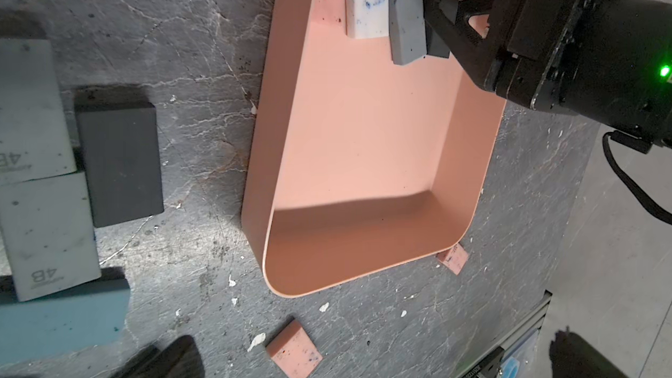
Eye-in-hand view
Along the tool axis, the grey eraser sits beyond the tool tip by 16.1 centimetres.
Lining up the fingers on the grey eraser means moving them 1.7 centimetres right and 5.8 centimetres up.
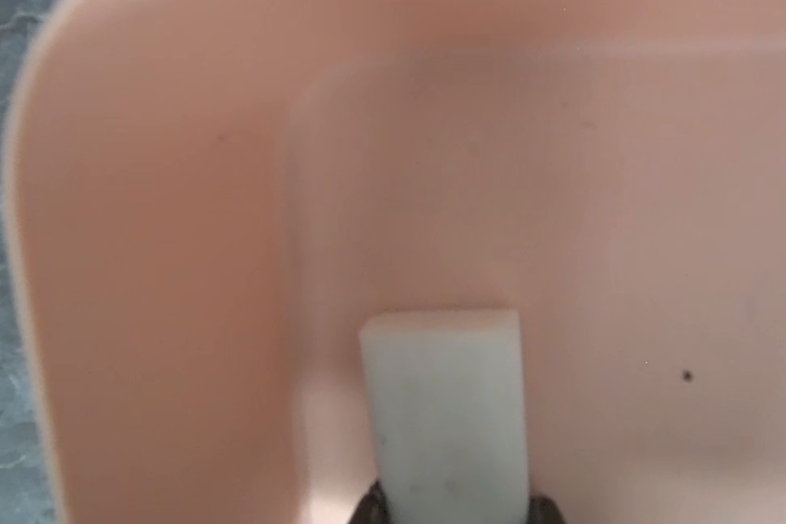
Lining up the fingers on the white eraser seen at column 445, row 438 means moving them 0.4 centimetres left and 2.1 centimetres up.
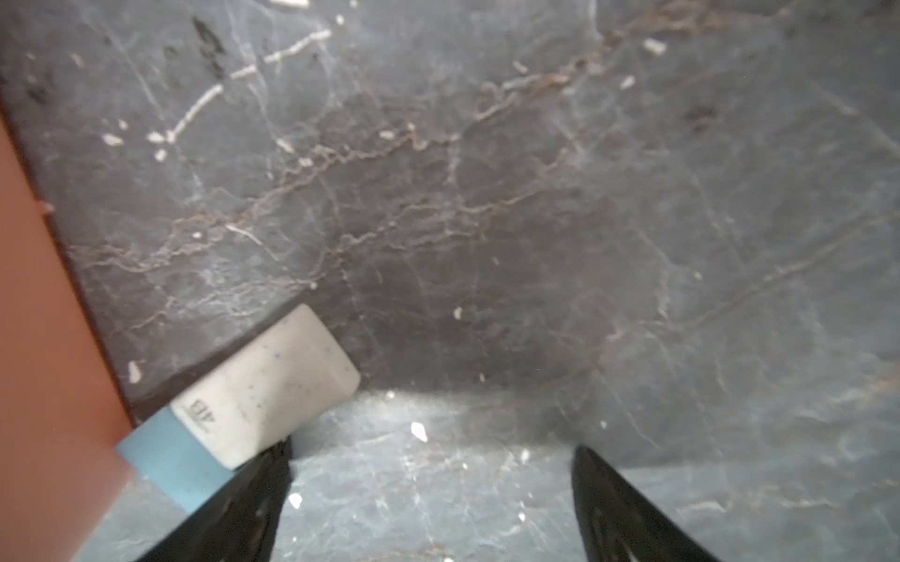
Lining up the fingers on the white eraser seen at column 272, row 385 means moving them 4.8 centimetres left and 2.1 centimetres up.
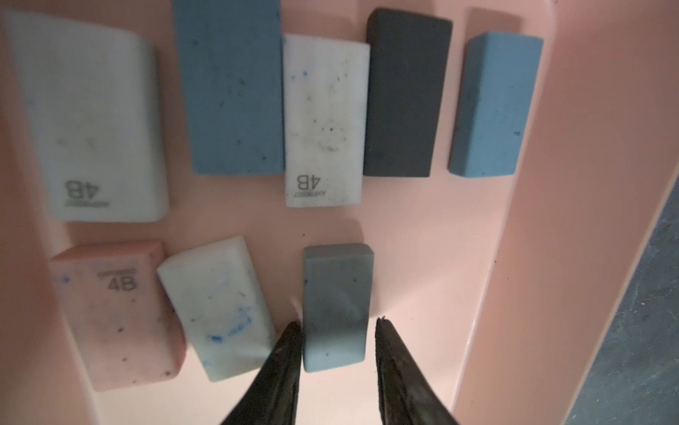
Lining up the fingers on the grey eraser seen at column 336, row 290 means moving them 0.1 centimetres left and 2.8 centimetres up.
